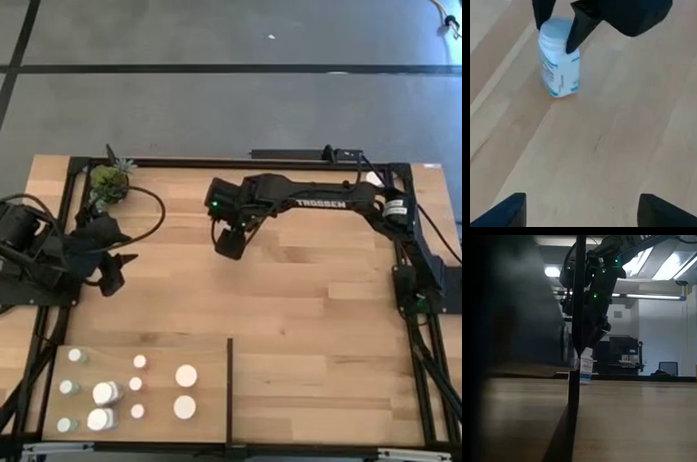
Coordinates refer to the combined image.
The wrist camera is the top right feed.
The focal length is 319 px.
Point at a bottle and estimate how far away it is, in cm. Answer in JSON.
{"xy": [558, 64], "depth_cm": 36.3}
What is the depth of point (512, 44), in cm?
45.3
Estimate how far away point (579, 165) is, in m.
0.376
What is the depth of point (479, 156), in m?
0.385
